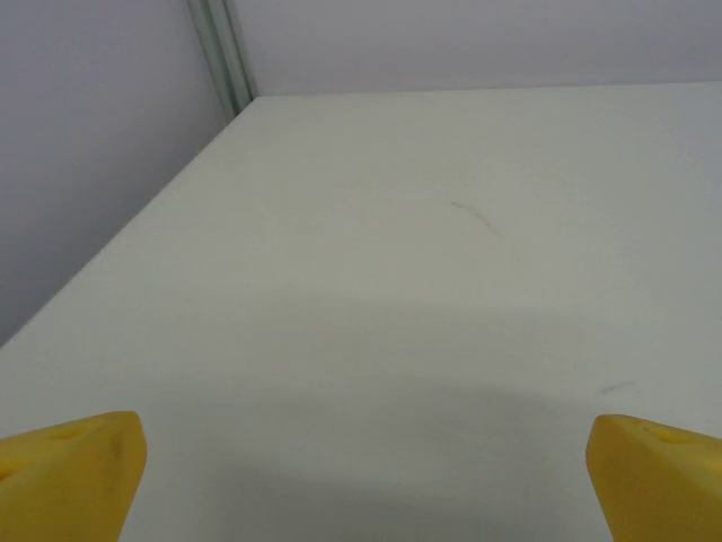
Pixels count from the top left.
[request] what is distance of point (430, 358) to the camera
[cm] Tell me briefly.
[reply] Roughly 19.1 cm from the viewpoint.
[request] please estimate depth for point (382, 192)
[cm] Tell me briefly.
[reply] 29.9 cm from the camera.
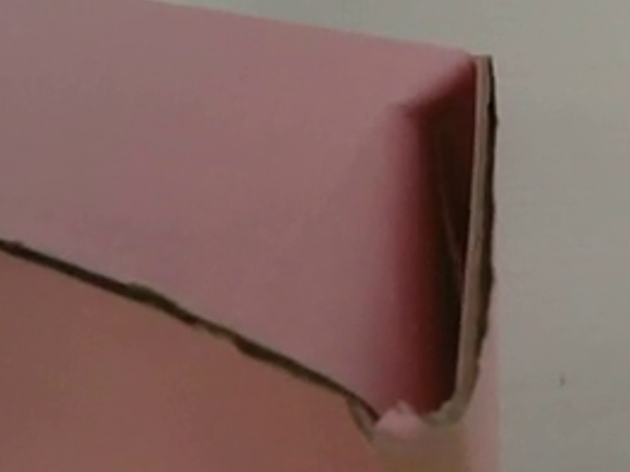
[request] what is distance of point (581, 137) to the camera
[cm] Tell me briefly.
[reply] Roughly 27.9 cm from the viewpoint.
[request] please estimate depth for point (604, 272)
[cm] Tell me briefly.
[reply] 25.8 cm from the camera.
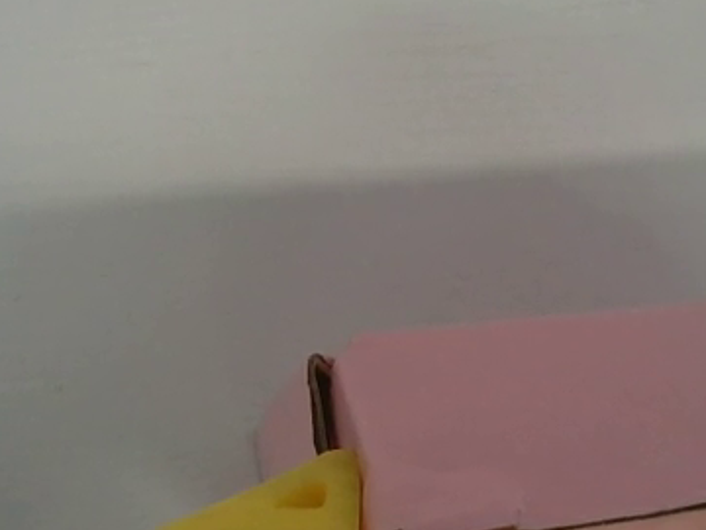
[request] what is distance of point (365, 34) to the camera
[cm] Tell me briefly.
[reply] Roughly 23.6 cm from the viewpoint.
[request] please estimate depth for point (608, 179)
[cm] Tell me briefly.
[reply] 23.6 cm from the camera.
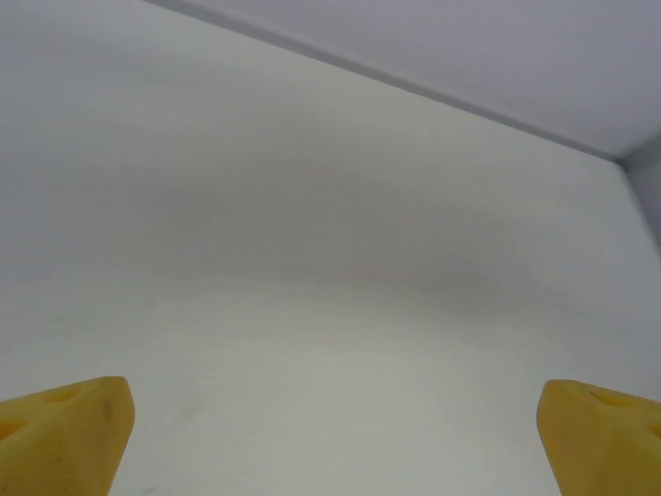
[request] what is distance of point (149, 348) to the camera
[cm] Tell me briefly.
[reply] Roughly 27.3 cm from the viewpoint.
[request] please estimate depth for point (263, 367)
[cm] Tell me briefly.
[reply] 30.2 cm from the camera.
